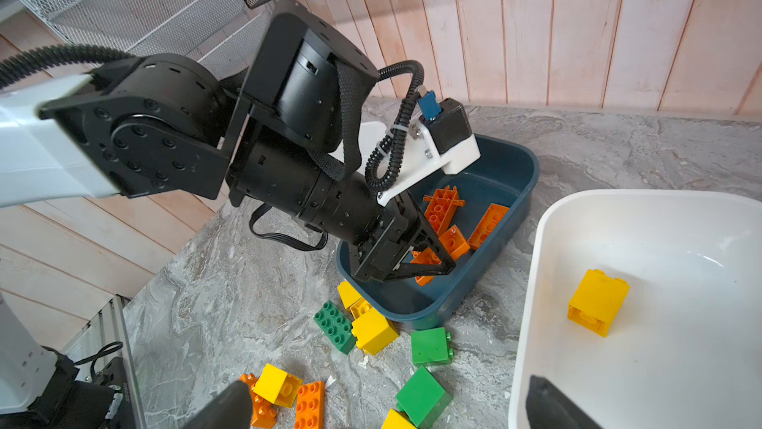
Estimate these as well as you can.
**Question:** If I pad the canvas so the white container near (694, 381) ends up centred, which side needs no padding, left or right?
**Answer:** left

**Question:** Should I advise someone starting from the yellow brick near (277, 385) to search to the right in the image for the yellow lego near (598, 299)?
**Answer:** yes

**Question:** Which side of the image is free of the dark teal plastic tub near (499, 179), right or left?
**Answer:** left

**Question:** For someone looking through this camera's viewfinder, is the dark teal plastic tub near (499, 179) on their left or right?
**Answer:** right

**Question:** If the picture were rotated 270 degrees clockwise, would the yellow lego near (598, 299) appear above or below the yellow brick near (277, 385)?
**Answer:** above

